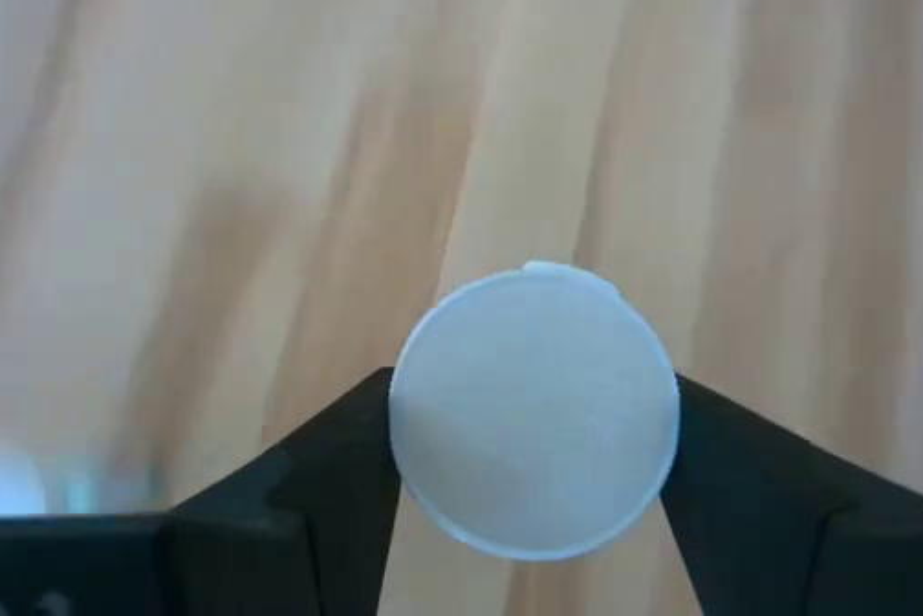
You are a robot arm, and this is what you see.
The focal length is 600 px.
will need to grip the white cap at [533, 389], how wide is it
Looks like 43 mm.
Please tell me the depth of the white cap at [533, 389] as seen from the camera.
Around 86 mm.
